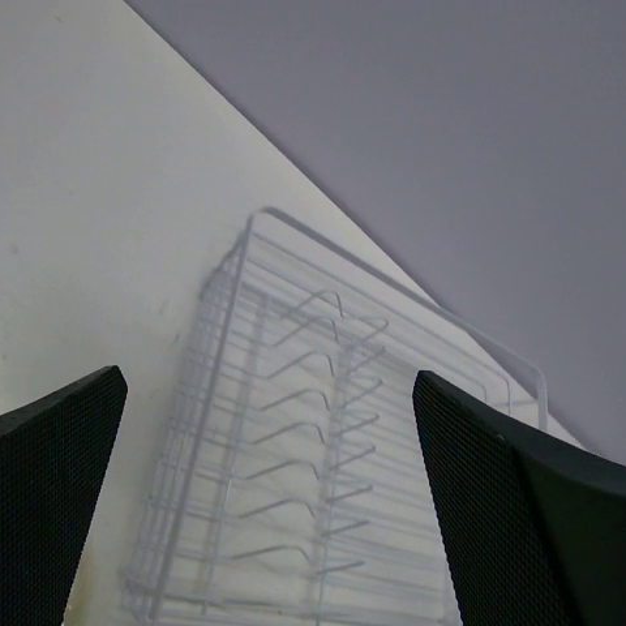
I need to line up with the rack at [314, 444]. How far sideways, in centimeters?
3.2 right
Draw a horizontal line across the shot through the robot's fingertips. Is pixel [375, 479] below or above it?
below
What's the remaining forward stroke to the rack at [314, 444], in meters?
0.139
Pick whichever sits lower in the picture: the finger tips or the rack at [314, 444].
the rack at [314, 444]
